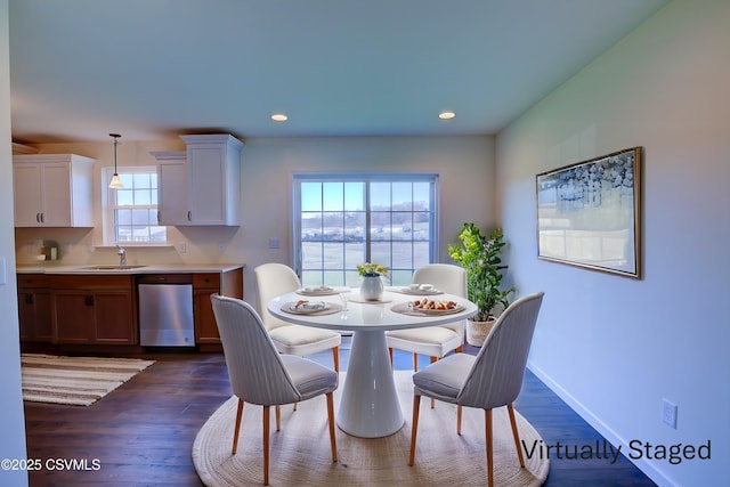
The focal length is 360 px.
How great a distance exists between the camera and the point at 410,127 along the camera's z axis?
3.61m

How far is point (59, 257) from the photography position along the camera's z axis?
4.14 meters

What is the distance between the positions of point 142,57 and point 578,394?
3.49 meters

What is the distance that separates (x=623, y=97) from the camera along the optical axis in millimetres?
1949

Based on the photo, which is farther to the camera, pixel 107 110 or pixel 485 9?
pixel 107 110

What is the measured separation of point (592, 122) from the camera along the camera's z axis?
2213 millimetres

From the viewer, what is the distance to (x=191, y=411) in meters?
2.44

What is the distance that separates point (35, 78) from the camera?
94.0 inches

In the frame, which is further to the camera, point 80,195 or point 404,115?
point 80,195

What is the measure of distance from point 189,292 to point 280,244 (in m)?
1.04

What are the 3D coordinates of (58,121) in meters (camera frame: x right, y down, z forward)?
(-2.83, -1.13, 3.30)

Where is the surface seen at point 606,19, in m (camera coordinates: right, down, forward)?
(1.19, -1.10, 1.76)

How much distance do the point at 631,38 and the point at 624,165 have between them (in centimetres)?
66

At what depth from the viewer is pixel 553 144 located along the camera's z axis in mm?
2686

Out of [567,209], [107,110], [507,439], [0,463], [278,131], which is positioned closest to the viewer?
[0,463]

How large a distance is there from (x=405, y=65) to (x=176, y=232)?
319 cm

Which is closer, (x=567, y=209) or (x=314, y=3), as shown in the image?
(x=314, y=3)

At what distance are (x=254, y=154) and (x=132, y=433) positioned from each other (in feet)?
9.37

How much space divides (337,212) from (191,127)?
172cm

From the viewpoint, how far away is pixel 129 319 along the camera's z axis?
3529 millimetres

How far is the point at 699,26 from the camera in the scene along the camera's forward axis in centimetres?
150

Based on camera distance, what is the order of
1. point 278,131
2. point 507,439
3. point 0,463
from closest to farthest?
1. point 0,463
2. point 507,439
3. point 278,131

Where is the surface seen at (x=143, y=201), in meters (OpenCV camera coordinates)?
(-2.60, -0.49, 4.18)
